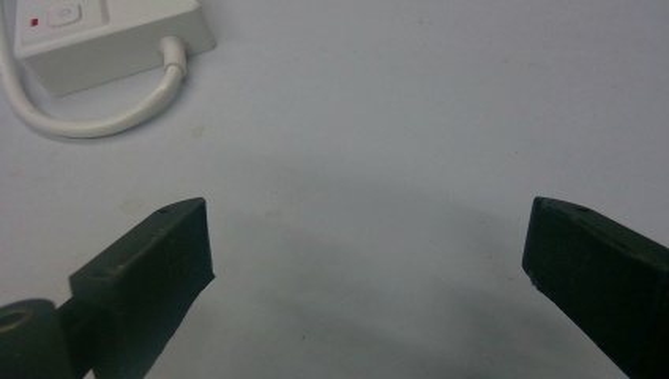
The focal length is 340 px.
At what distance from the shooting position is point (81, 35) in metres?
0.158

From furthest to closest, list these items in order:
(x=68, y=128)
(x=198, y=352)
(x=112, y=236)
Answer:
(x=68, y=128)
(x=112, y=236)
(x=198, y=352)

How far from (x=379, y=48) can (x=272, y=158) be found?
0.288 ft

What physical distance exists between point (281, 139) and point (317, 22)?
8.7 centimetres

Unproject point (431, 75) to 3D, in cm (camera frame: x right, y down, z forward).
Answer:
(4.9, -5.7, 17.0)

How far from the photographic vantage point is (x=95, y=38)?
0.525ft

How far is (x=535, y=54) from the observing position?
0.575 feet

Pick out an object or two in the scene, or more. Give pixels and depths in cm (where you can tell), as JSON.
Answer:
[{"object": "power strip", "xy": [101, 38], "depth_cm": 16.1}, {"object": "cable", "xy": [97, 128]}]

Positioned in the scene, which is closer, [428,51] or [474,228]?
[474,228]

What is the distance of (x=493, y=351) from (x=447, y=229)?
1.66 inches

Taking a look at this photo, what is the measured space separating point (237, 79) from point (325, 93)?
47 mm

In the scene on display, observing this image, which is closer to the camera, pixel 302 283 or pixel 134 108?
pixel 302 283

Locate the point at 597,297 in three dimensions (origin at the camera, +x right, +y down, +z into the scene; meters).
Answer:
(0.055, 0.023, 0.071)

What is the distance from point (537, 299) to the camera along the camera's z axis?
11.4 cm

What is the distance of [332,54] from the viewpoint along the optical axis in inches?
7.15

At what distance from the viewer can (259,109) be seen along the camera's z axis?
0.162 meters

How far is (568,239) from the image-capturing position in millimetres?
76

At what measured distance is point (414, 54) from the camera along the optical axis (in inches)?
7.05
